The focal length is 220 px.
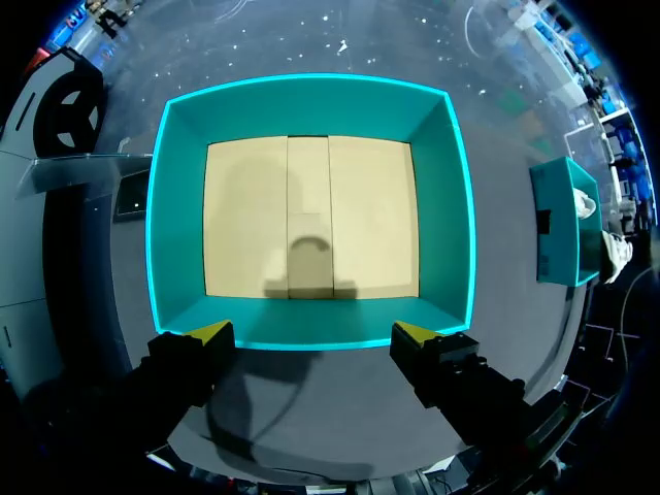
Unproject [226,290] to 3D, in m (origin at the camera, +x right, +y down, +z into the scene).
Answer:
(-0.154, 0.072, 0.327)

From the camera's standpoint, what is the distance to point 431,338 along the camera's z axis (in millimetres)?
84

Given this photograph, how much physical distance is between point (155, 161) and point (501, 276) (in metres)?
0.634

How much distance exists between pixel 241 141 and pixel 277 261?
21.1 cm

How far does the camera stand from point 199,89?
0.327 metres

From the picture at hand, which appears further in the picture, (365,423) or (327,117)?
(365,423)

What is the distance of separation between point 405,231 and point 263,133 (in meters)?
0.280

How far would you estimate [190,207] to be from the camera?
28.6cm

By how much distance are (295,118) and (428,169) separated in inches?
8.30

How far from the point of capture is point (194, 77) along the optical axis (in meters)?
0.325

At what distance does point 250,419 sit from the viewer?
336 mm

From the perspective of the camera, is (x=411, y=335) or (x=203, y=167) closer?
(x=411, y=335)

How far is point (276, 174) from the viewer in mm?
327

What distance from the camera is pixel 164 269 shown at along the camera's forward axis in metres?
0.220

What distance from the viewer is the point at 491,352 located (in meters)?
0.349

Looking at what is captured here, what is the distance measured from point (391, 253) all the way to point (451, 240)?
4.23 inches

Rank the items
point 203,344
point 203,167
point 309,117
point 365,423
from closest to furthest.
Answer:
1. point 203,344
2. point 309,117
3. point 203,167
4. point 365,423

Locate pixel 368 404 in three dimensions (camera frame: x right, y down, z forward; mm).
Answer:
(94, 316, 342)

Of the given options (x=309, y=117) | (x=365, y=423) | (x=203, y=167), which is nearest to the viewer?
(x=309, y=117)

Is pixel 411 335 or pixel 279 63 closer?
pixel 411 335

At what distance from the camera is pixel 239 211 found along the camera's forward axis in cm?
32.6

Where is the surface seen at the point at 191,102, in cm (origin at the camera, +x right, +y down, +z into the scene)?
(-17.2, -19.0, 20.5)

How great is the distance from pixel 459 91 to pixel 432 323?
20.38 inches
